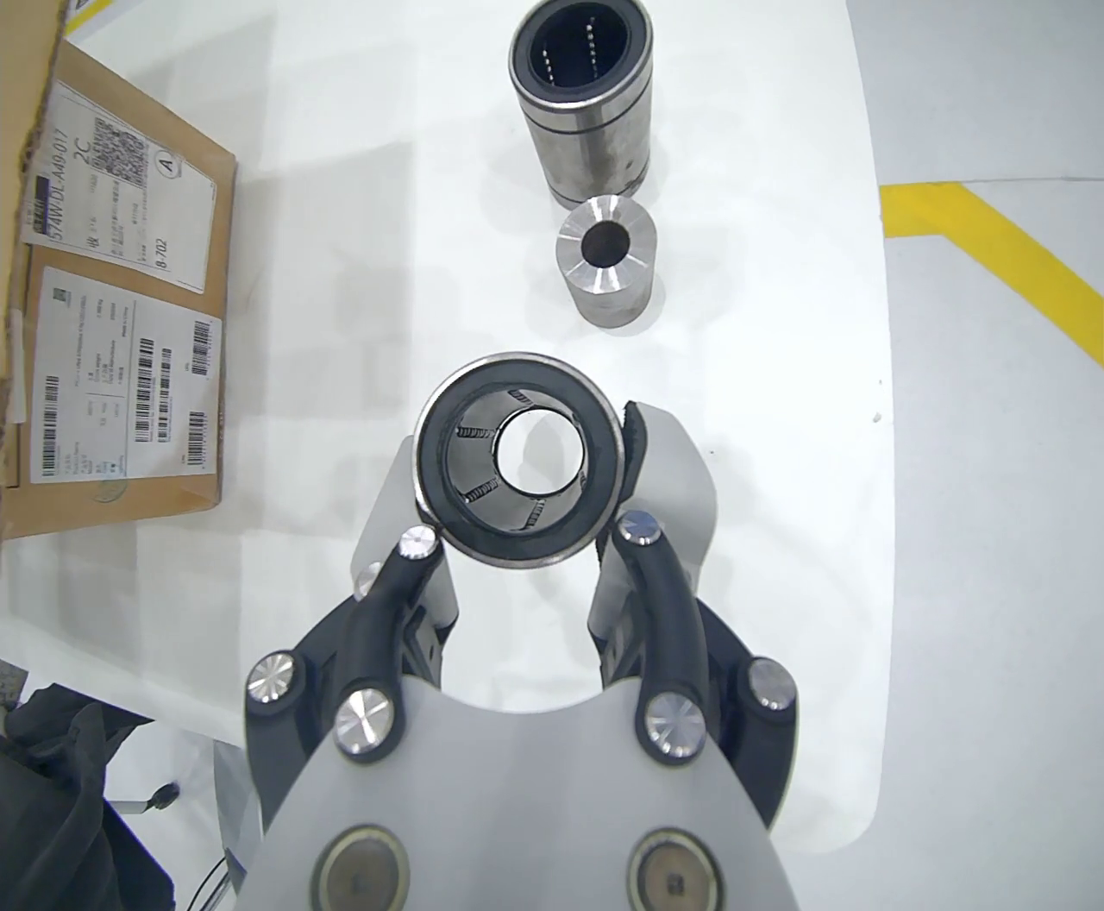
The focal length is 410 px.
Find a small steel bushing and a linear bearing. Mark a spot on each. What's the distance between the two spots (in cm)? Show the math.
Small steel bushing: at (610, 261), depth: about 15.9 cm
Linear bearing: at (470, 505), depth: about 10.6 cm
Gap across the image: about 9.8 cm
Depth gap = 15.9 - 10.6 = 5.3 cm
Straight-line distance = sqrt(gap across the image^2 + depth gap^2) = sqrt(9.8^2 + 5.3^2) = 11.1 cm
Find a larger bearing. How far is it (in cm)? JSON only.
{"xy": [579, 103], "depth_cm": 13.4}
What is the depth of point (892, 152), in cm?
65.8
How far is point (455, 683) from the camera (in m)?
0.220
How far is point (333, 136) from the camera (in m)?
0.242
